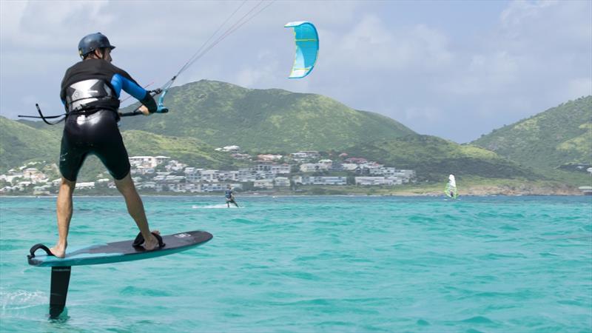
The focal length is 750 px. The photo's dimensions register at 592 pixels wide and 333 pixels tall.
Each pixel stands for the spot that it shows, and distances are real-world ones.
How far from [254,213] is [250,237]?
3761 cm

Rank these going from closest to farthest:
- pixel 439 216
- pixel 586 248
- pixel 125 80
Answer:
pixel 125 80 < pixel 586 248 < pixel 439 216

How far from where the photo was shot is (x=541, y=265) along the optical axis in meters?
19.9

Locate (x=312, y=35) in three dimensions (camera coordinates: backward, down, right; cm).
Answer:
(-1427, -251, 32)

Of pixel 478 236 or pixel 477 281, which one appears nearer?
pixel 477 281

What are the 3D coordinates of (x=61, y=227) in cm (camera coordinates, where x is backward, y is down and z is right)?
(-902, 74, -283)

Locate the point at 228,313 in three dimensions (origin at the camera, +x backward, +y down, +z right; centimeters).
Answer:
(-1285, 253, -117)

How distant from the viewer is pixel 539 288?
15477 millimetres

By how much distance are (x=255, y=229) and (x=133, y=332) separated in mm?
27246

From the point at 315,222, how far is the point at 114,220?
581 inches

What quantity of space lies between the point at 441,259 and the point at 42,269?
10895 millimetres

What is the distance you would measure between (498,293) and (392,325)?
375 cm

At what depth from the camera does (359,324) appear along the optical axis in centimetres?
1209

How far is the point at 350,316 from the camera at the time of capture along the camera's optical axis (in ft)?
41.5

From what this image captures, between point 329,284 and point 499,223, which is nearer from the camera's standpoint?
point 329,284

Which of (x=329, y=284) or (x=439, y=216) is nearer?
(x=329, y=284)

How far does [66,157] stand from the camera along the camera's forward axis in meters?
8.65

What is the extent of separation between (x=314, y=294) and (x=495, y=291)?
3707 mm

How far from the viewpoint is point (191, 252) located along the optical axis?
21578 mm

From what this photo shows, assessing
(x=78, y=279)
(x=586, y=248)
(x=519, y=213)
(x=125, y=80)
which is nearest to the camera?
(x=125, y=80)

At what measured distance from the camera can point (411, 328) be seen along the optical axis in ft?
38.8

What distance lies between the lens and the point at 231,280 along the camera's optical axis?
16422mm

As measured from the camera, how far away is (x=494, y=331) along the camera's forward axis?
11672 mm
